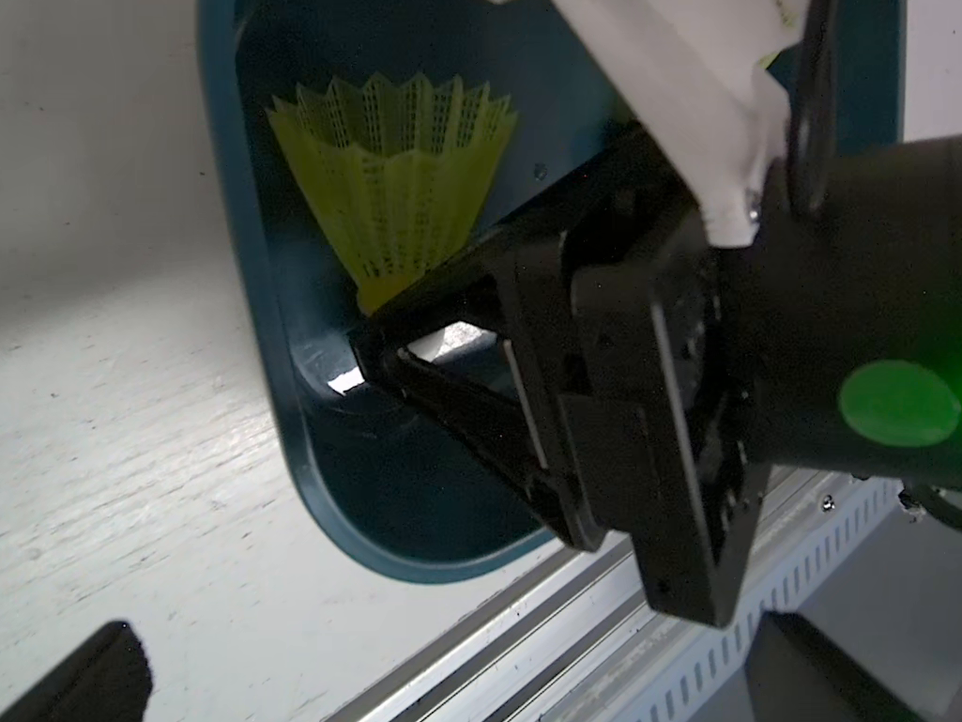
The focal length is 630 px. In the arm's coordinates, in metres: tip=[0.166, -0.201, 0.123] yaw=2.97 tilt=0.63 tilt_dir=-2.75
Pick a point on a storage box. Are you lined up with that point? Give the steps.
Storage box: pixel (221, 28)
Going straight down, the gripper lands at: (341, 513)
Error right in the picture ≈ -0.020 m
Error up in the picture ≈ 0.089 m
Picture right, in the arm's axes = (cos(yaw), sin(yaw)) = (cos(2.97), sin(2.97)) = (-0.985, 0.171)
Picture up, in the arm's axes = (-sin(yaw), cos(yaw)) = (-0.171, -0.985)
Move = error right × picture right + error up × picture up = -0.020 × (-0.985, 0.171) + 0.089 × (-0.171, -0.985) = (0.004, -0.091) m
New position = tip + move = (0.166, -0.201) + (0.004, -0.091) = (0.170, -0.292) m
Distance to move = √(0.004² + (-0.091)²) = 0.091 m
Lined up (within 0.02 m)? 0.091 ≥ 0.02, so no
